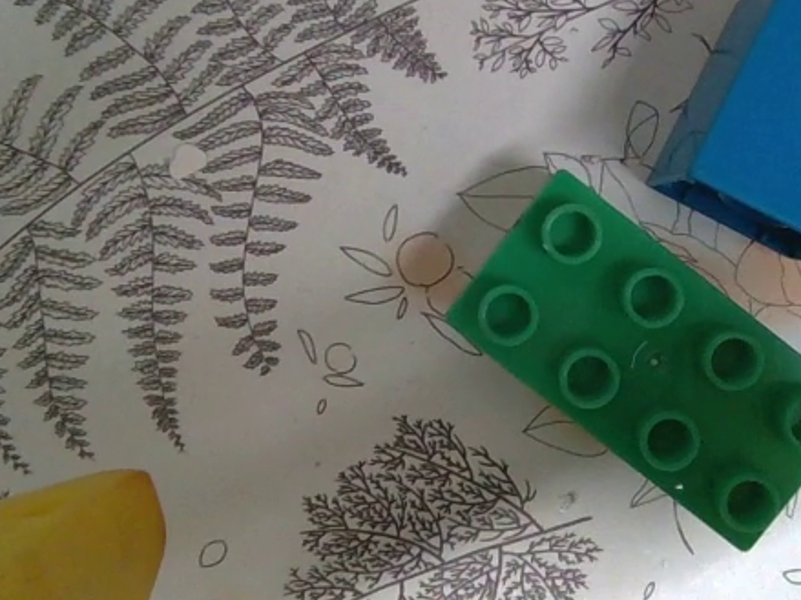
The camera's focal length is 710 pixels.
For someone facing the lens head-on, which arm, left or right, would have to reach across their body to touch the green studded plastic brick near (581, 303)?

Right.

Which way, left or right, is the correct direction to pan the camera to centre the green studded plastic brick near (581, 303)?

Right.

